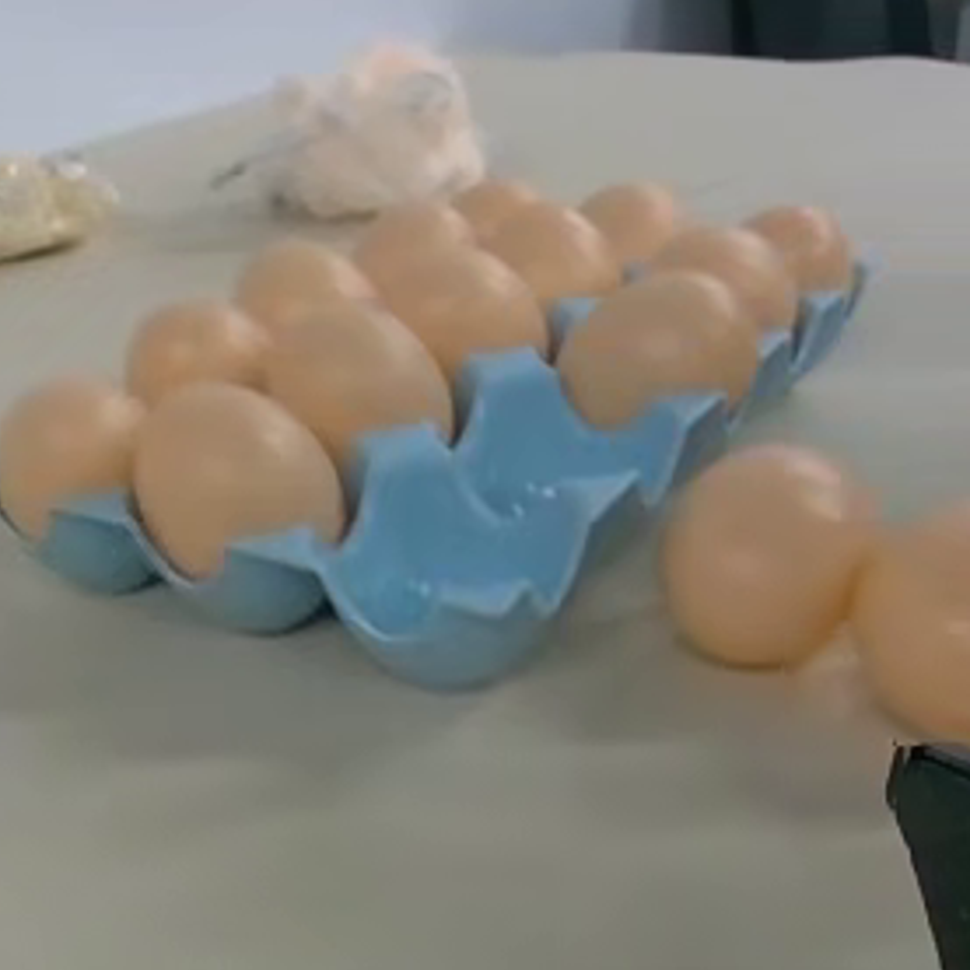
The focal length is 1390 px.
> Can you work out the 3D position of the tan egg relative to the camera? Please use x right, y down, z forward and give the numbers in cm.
(-1.8, -4.2, 26.5)
